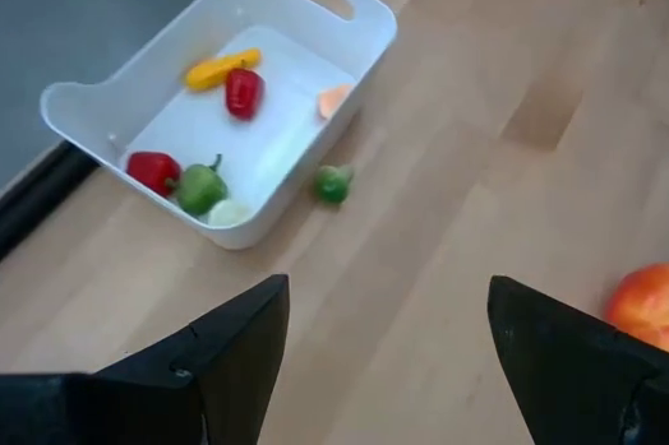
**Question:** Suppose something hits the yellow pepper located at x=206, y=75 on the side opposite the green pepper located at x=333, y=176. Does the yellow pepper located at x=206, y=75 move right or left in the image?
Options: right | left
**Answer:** right

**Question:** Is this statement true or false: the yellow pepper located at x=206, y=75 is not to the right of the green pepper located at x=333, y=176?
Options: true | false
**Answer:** true

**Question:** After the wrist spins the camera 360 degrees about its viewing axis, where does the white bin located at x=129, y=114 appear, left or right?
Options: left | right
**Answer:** left

